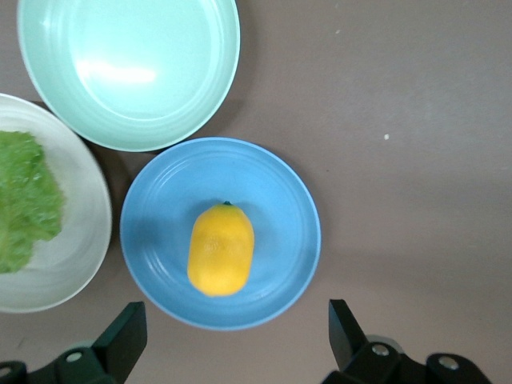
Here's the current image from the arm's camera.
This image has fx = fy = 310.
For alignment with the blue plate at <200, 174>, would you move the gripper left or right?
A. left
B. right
A
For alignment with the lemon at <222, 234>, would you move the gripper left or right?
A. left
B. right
A
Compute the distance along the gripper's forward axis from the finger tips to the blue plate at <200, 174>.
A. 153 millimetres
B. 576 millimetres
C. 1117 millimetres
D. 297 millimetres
A
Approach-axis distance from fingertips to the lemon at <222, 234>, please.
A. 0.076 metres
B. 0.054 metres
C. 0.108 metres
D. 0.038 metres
C
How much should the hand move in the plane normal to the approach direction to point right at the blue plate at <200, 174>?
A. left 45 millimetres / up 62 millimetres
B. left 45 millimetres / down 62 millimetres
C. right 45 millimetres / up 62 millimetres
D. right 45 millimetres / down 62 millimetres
A
